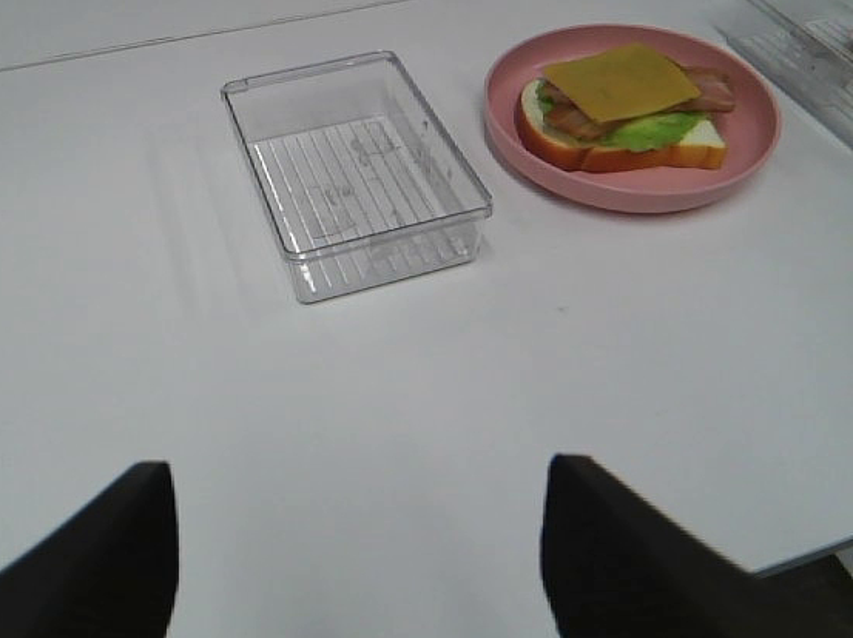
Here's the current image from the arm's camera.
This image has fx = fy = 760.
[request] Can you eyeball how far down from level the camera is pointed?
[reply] Approximately 50°
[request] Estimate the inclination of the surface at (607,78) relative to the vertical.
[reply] Approximately 90°
